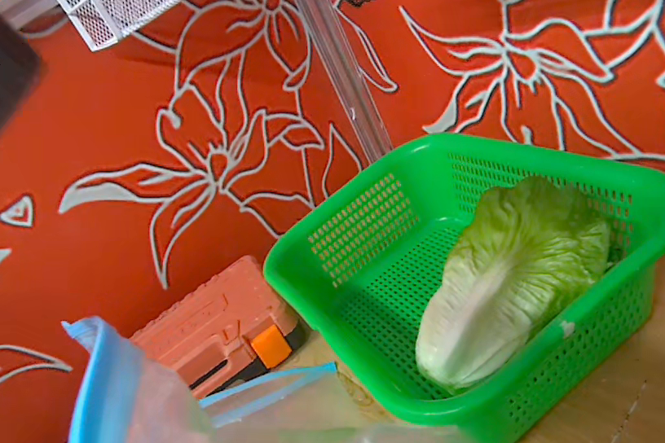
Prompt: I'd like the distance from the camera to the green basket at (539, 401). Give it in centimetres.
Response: about 40.2 cm

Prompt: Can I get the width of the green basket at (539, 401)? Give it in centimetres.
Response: about 26.8 cm

